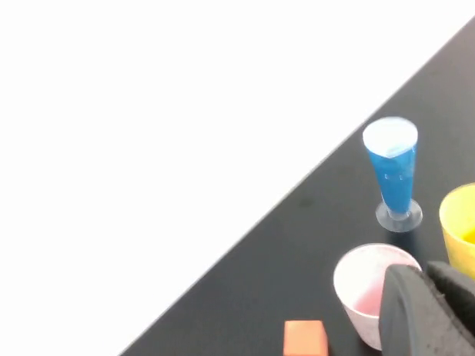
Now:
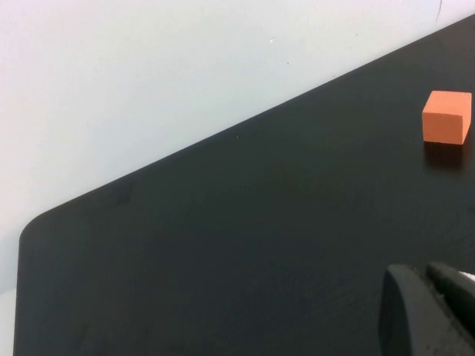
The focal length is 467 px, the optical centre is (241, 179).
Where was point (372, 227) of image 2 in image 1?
out of view
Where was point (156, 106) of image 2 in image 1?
out of view
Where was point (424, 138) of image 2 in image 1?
out of view
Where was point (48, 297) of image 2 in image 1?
out of view
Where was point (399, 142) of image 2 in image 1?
out of view
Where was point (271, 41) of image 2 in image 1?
[115, 278]
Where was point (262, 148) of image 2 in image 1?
out of view
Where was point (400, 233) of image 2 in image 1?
out of view
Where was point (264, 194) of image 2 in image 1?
out of view
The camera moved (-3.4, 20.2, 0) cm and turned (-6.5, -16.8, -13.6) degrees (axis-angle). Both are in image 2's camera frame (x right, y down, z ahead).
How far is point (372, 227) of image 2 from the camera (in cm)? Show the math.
Same point in image 1: out of view, so can't triangulate
Depth by eye ≈ 41.5 cm
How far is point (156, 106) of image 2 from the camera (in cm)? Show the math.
Same point in image 1: out of view, so can't triangulate
Depth by eye ≈ 56.0 cm
